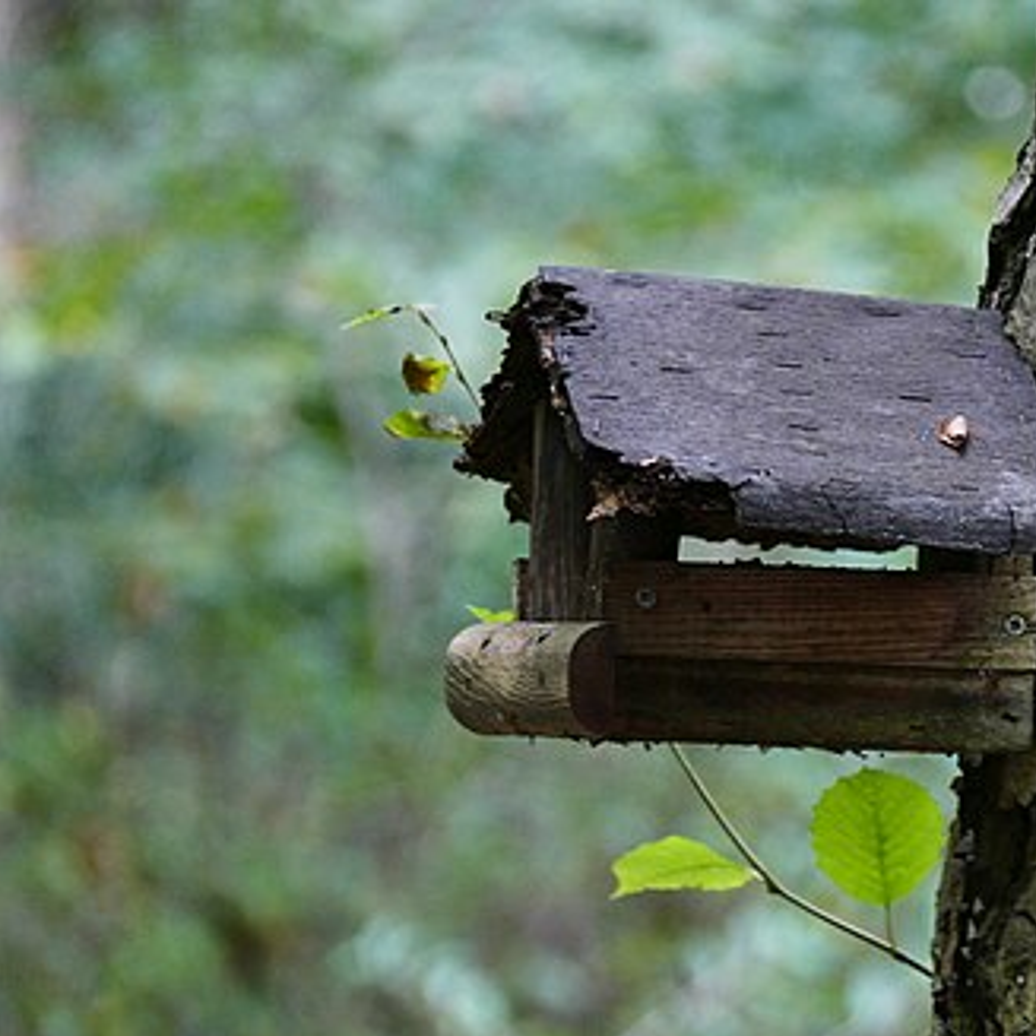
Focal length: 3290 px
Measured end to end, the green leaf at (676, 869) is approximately 6 cm.
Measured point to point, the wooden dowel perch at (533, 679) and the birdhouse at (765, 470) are 15 cm apart.
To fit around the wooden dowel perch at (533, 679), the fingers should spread 4 cm.
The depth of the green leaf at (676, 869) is 136 cm.
